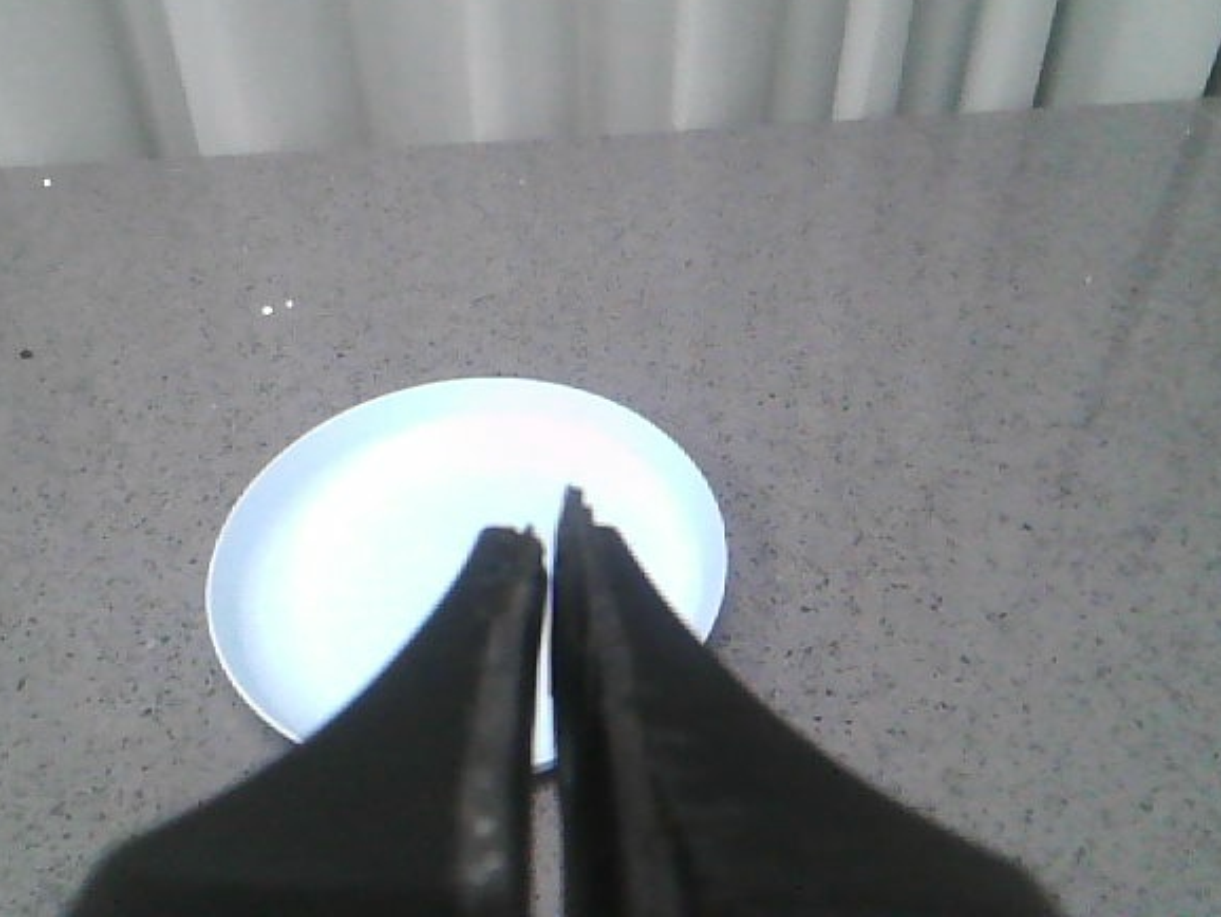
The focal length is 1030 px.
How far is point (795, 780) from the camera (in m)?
0.067
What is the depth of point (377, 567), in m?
0.395
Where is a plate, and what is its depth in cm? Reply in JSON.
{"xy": [349, 537], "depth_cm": 40.7}
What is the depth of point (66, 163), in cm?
68.0
